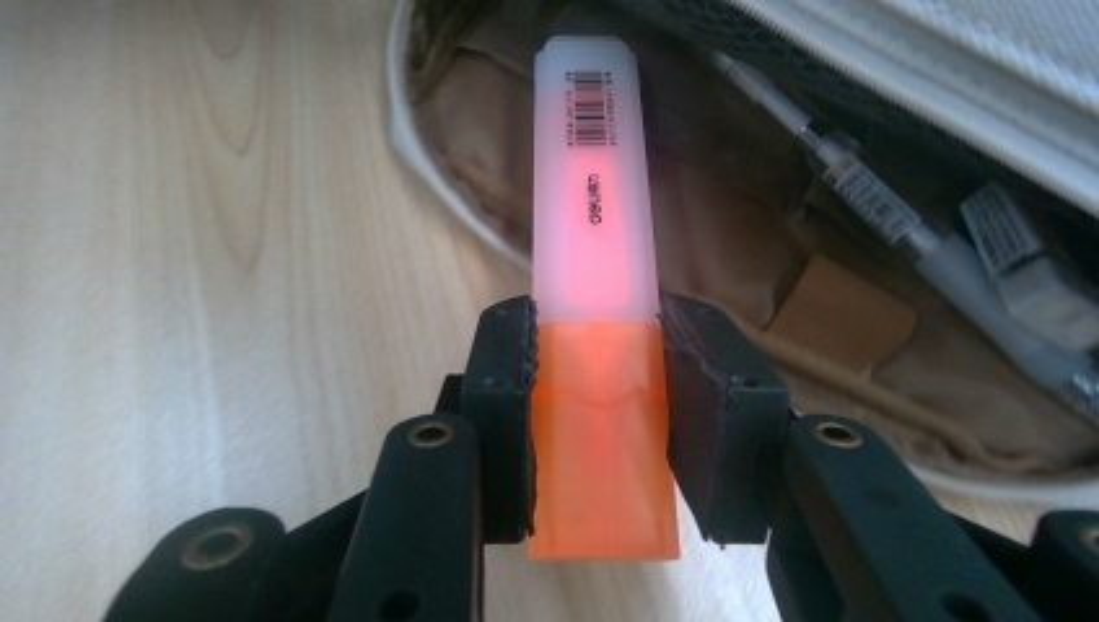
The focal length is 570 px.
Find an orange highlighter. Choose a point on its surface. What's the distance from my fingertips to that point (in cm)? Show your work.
Where the fingertips would meet: pixel (593, 343), depth ≈ 11.2 cm
Orange highlighter: pixel (605, 509), depth ≈ 7.8 cm
Ahead = object depth - fingertip depth = 7.8 - 11.2 = -3.4 cm
Right of the fingertips ≈ -0.1 cm
Down from the fingertips ≈ 2.1 cm
Distance = √(ahead² + right² + down²) = √((-3.4)² + (-0.1)² + 2.1²) = 4.0 cm
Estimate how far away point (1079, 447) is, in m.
0.120
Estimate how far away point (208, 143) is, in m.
0.165
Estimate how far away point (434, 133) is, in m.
0.152
